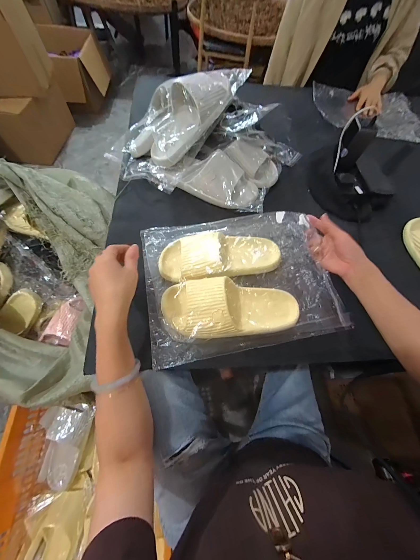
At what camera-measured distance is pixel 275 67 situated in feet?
3.071

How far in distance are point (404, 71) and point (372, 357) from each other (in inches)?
75.41

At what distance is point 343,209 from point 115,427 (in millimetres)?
658

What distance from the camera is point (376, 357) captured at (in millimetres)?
385

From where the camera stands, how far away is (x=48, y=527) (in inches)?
24.31

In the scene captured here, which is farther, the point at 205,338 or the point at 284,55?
the point at 284,55

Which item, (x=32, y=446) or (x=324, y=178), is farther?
(x=32, y=446)

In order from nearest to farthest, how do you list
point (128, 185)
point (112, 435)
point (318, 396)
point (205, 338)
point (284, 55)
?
1. point (112, 435)
2. point (205, 338)
3. point (128, 185)
4. point (284, 55)
5. point (318, 396)

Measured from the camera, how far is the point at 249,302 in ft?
1.352

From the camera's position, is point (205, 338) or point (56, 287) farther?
point (56, 287)

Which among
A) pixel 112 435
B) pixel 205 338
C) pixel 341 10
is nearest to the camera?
pixel 112 435

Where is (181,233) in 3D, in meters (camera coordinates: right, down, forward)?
(-0.062, -0.099, 0.451)

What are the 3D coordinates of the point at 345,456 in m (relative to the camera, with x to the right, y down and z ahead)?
(0.674, 0.877, 1.047)

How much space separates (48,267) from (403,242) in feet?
3.161

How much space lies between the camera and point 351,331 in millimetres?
419

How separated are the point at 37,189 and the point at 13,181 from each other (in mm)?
62

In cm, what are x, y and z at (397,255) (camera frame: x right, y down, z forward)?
(46.7, -6.1, 52.3)

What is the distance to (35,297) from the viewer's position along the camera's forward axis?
2.015ft

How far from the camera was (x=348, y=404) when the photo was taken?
953 millimetres

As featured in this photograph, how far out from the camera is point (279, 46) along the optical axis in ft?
2.923

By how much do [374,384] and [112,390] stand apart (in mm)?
1032

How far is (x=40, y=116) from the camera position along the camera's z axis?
1696 mm

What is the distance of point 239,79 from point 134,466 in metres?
0.829
